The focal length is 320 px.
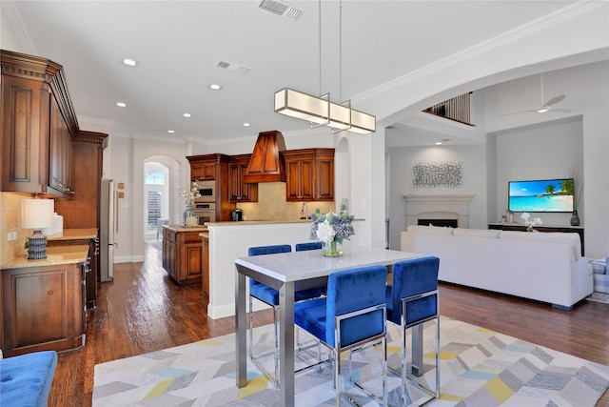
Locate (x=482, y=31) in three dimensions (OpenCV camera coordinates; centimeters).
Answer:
(181, -174, 328)

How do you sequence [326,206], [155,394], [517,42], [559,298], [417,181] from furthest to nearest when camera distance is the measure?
[417,181] > [326,206] > [559,298] > [517,42] > [155,394]

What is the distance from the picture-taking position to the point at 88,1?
2.70m

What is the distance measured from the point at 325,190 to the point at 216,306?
3.60 metres

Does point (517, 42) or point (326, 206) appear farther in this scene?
point (326, 206)

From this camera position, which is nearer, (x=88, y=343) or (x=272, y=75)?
(x=88, y=343)

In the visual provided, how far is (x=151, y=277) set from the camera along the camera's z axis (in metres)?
6.04

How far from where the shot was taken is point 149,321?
12.3ft

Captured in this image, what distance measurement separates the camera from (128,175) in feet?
25.1

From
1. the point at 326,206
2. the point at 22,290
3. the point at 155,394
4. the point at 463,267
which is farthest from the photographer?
the point at 326,206

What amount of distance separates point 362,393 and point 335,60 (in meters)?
3.43

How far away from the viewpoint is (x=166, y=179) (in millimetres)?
13219

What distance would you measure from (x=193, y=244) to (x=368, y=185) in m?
3.03

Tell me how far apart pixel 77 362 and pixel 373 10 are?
157 inches

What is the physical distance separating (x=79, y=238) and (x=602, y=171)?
8.95m

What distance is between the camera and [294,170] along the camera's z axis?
697cm

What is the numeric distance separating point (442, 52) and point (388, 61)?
23.8 inches

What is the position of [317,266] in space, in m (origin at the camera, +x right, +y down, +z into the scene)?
(0.09, 0.42, 2.15)

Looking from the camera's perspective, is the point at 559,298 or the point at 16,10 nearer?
the point at 16,10

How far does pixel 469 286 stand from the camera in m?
5.02

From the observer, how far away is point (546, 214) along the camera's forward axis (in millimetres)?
7656

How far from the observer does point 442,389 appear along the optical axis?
234 cm

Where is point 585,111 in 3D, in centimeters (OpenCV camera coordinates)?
(570, -185, 656)
